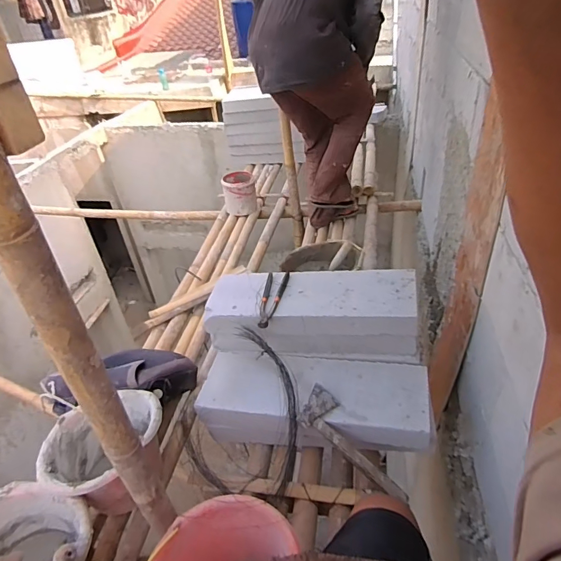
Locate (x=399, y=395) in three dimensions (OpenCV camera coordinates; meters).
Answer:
(0.301, 0.291, 1.038)

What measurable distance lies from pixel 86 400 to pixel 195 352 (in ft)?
2.949

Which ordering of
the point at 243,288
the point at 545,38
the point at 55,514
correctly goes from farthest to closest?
the point at 243,288 → the point at 55,514 → the point at 545,38

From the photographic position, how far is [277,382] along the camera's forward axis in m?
1.088

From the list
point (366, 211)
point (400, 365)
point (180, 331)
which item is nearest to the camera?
point (400, 365)

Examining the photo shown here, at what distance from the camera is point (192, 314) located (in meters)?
1.701

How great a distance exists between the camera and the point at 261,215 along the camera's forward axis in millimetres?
2439

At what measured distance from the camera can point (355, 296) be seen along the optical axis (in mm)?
1126

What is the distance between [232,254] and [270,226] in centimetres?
29.2

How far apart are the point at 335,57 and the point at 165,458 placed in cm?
146.5

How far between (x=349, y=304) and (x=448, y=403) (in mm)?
560

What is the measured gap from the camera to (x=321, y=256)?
5.132 ft

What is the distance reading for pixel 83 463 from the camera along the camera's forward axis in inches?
43.47

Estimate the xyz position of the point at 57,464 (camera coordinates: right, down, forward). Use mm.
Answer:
(-545, 451, 1006)

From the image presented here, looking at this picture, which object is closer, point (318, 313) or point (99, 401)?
point (99, 401)

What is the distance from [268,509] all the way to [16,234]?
66.9cm

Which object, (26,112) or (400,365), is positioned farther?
(400,365)

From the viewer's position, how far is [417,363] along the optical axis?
1.118 metres

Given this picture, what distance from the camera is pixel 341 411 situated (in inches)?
40.53

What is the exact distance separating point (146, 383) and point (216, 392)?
7.63 inches

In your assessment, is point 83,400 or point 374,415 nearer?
point 83,400

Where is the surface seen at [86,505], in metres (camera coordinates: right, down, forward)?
(-0.432, 0.499, 0.913)

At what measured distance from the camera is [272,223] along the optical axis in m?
2.229
